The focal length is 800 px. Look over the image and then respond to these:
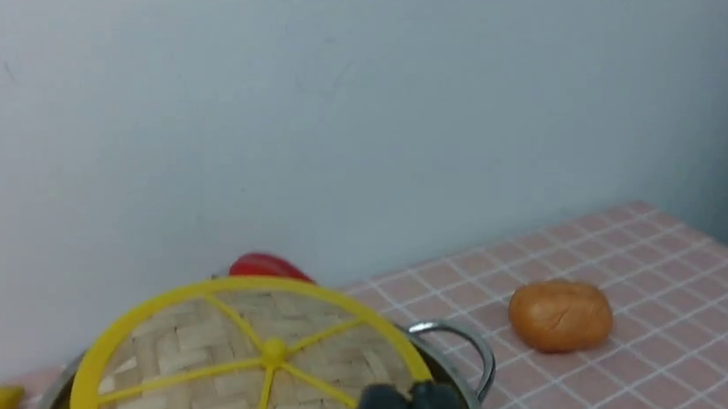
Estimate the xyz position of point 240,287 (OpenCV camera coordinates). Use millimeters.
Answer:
(-82, 55, 529)

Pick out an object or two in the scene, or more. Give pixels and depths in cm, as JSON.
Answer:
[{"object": "lid", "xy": [220, 386], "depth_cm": 44.7}]

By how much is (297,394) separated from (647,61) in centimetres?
64.9

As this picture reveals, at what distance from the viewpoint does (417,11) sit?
692 millimetres

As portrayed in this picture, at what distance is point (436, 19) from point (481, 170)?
18.4cm

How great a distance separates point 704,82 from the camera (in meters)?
1.00

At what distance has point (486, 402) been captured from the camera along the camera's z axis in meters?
0.61

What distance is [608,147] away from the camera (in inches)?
37.18

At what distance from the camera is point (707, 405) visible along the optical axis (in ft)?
2.06

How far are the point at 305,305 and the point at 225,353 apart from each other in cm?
7.2

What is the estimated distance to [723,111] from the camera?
1059 mm

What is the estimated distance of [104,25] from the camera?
0.54m

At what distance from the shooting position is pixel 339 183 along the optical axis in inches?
28.49

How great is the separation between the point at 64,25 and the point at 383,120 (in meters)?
0.29

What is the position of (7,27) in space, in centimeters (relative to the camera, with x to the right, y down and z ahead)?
(-21.9, -10.8, 51.0)

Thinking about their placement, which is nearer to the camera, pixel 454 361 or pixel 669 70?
pixel 454 361

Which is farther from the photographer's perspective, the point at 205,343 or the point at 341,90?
the point at 341,90

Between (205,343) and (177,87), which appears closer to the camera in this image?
(205,343)
